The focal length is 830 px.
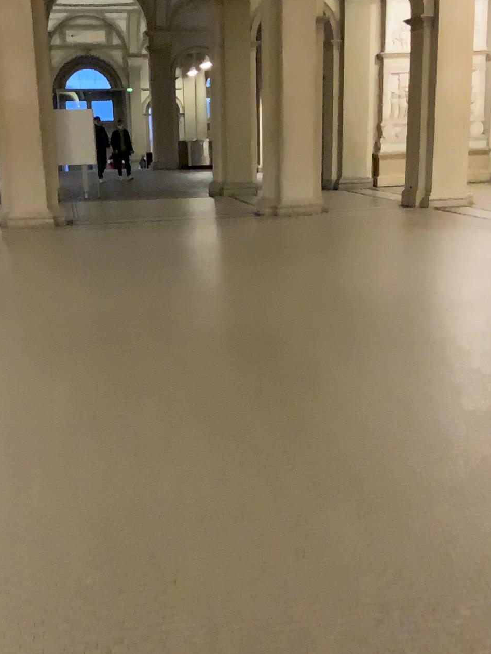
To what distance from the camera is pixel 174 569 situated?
2839 mm

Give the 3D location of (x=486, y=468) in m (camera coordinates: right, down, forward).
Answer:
(1.04, 0.62, 3.66)

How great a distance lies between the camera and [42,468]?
3.69m

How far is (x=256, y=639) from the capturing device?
2449mm

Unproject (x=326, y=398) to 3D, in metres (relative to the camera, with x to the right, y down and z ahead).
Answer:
(0.45, 0.40, 4.62)

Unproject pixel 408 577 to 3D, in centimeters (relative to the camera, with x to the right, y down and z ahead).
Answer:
(54, 83, 279)

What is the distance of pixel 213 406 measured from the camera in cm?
454

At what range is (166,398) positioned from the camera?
15.3 ft

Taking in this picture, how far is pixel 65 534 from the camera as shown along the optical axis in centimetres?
307

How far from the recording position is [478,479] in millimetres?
3541

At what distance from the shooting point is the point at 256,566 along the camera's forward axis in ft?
9.40

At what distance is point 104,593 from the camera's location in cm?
270
